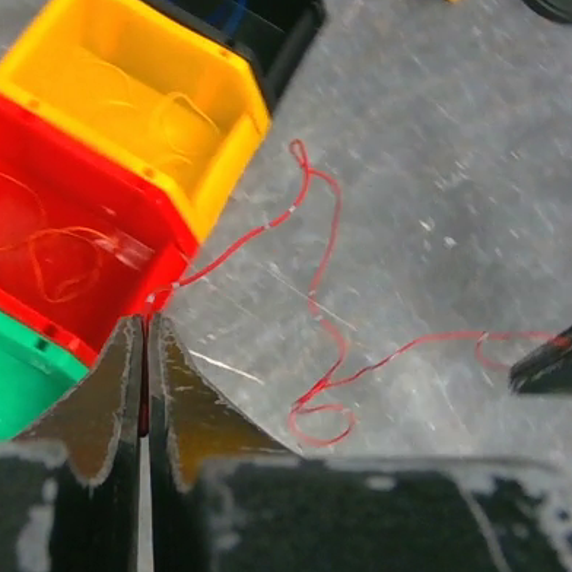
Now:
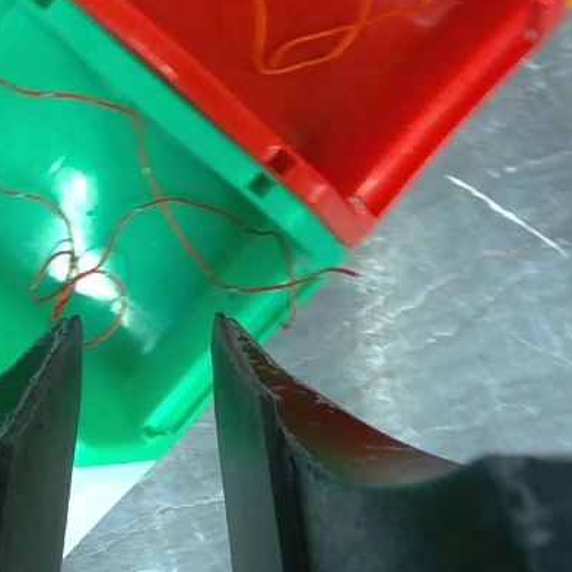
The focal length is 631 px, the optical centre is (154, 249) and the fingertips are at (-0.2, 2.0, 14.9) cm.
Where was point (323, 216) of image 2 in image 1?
[82, 360]
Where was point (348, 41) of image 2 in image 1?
[94, 278]
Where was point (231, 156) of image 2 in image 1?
[22, 331]
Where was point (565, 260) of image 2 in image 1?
[262, 386]
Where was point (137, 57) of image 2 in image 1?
out of view
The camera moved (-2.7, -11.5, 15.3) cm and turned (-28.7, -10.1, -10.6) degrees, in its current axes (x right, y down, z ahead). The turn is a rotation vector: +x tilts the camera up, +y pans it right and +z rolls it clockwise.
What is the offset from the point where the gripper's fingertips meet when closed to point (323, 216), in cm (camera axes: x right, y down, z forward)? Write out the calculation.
In image 1: (82, 360)
Lens distortion: small
Without the rotation = (82, 360) rotated by (28.7, 10.1, 10.6) degrees = (205, 31)
Disparity in y = 31 − 216 = -185 px
Pixels from centre = 31 − 249 = -218 px
Depth = (focal length × move down − pixels from centre × move ahead) ÷ disparity = (631 × (-11.5) − (-218) × 15.3) ÷ (-185) = (-7256.5 − (-3335.4)) ÷ (-185) = -3921.1 ÷ (-185) = 21.2 cm
Right of the camera = (x − centre x) × depth ÷ focal length = (323 − 154) × 21.2 ÷ 631 = 5.7 cm
Down from the camera = (y − centre y) × depth ÷ focal length = (216 − 249) × 21.2 ÷ 631 = -1.1 cm
Offset = (right, down, depth) − fingertips = (5.7, -1.1, 21.2) − (-0.2, 2.0, 14.9) = (5.9, -3.1, 6.3) cm
Between the fingers? no
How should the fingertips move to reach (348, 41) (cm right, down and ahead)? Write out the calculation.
In image 1: (94, 278)
Lens distortion: small
Without the rotation = (94, 278) rotated by (28.7, 10.1, 10.6) degrees = (234, -61)
Disparity in x = 234 − 348 = -114 px
Pixels from centre = 234 − 154 = 80 px
Depth = (focal length × move right − pixels from centre × move ahead) ÷ disparity = (631 × (-2.7) − 80 × 15.3) ÷ (-114) = (-1703.7 − 1224) ÷ (-114) = -2927.7 ÷ (-114) = 25.7 cm
Right of the camera = (x − centre x) × depth ÷ focal length = (348 − 154) × 25.7 ÷ 631 = 7.9 cm
Down from the camera = (y − centre y) × depth ÷ focal length = (41 − 249) × 25.7 ÷ 631 = -8.5 cm
Offset = (right, down, depth) − fingertips = (7.9, -8.5, 25.7) − (-0.2, 2.0, 14.9) = (8.1, -10.5, 10.8) cm
Between the fingers? no
